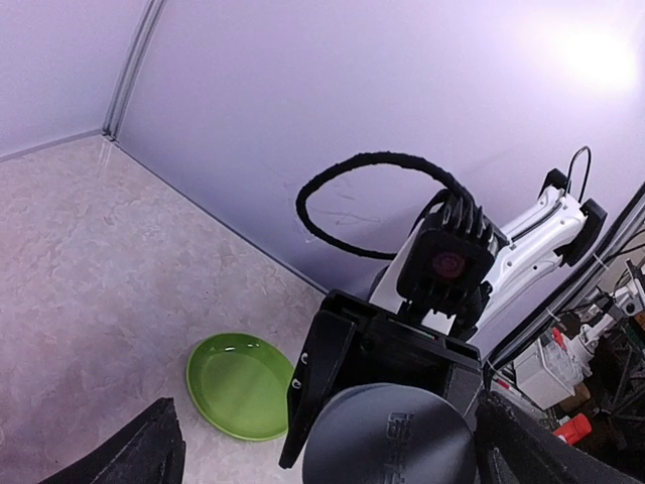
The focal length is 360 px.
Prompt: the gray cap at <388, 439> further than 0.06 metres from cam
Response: Yep

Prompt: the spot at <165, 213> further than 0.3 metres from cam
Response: Yep

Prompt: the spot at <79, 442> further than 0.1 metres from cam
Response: Yep

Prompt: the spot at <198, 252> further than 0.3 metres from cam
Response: Yep

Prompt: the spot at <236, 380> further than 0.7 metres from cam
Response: Nope

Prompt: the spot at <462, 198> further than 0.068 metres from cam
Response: Yep

